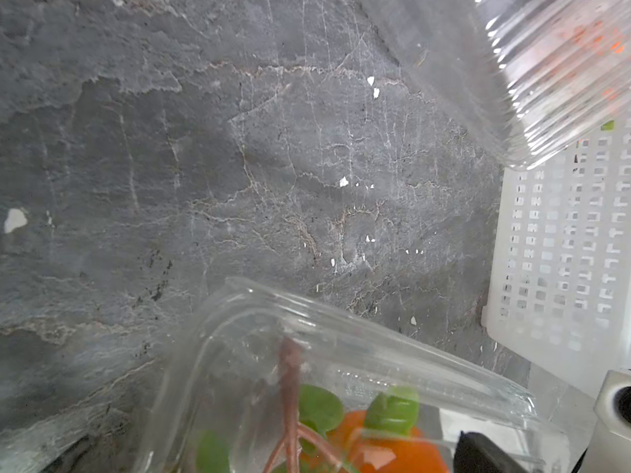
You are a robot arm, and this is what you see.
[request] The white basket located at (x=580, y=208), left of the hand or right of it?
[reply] right
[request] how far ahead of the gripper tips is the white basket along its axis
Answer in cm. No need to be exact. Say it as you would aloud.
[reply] twenty centimetres
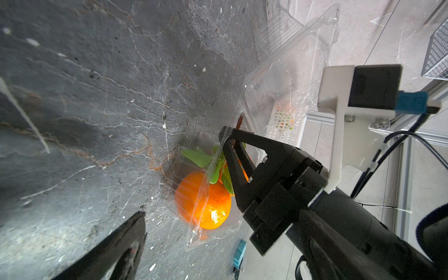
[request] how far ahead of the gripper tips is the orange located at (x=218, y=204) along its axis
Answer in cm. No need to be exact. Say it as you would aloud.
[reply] five centimetres
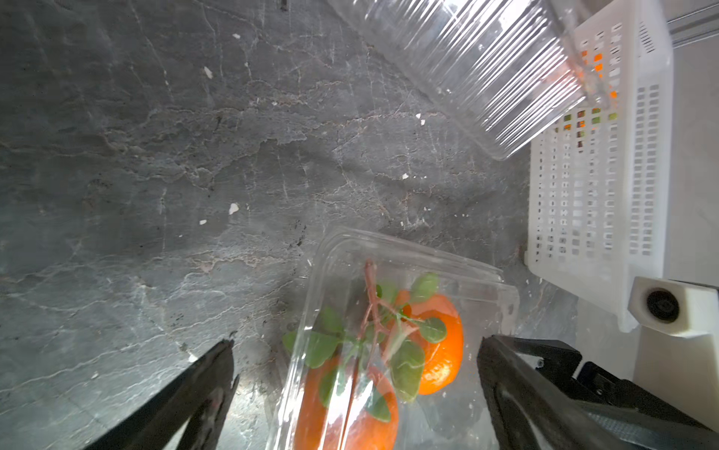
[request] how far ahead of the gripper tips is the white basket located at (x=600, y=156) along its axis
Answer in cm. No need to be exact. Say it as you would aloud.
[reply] twenty centimetres
